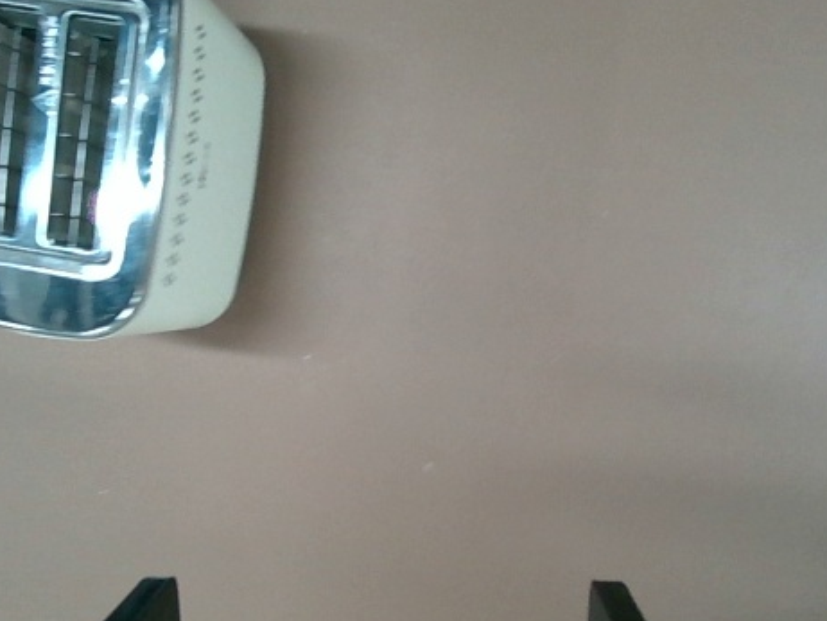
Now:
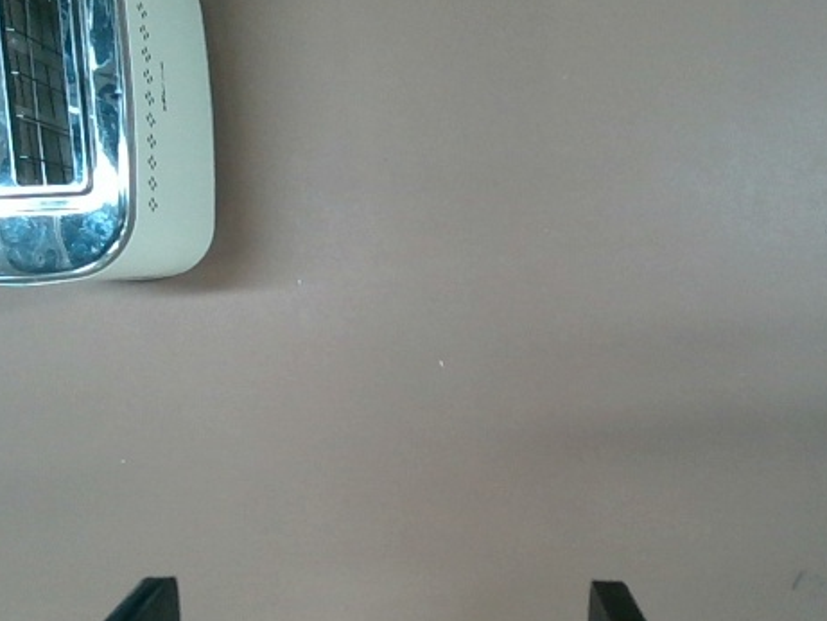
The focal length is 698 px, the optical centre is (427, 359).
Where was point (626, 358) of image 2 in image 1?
[612, 500]
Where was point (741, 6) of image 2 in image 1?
[797, 178]
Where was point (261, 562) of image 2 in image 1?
[214, 617]
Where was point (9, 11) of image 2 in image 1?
[73, 77]
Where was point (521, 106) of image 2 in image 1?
[556, 233]
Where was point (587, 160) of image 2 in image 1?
[611, 299]
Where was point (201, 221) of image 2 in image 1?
[221, 287]
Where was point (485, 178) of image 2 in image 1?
[507, 295]
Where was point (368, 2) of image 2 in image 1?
[427, 104]
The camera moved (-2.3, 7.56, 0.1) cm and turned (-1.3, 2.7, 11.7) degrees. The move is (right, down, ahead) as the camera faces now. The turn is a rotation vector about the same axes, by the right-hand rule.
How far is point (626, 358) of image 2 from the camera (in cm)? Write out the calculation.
In image 1: (612, 500)
Lens distortion: small
Without the rotation = (612, 500) rotated by (1.3, -2.7, -11.7) degrees = (599, 446)
Shift in y = 446 − 358 = 88 px
Pixels from centre = 446 − 359 = 87 px
Depth = (focal length × move down − pixels from centre × move ahead) / shift = (698 × 7.56 − 87 × 0.1) / 88 = (5276.88 − 8.7) / 88 = 5268.18 / 88 = 59.9 cm
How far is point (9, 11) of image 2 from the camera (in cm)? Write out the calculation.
In image 1: (73, 77)
Lens distortion: small
Without the rotation = (73, 77) rotated by (1.3, -2.7, -11.7) degrees = (-26, 135)
Shift in y = 135 − 11 = 124 px
Pixels from centre = 135 − 359 = -224 px
Depth = (focal length × move down − pixels from centre × move ahead) / shift = (698 × 7.56 − (-224) × 0.1) / 124 = (5276.88 − (-22.4)) / 124 = 5299.28 / 124 = 42.7 cm
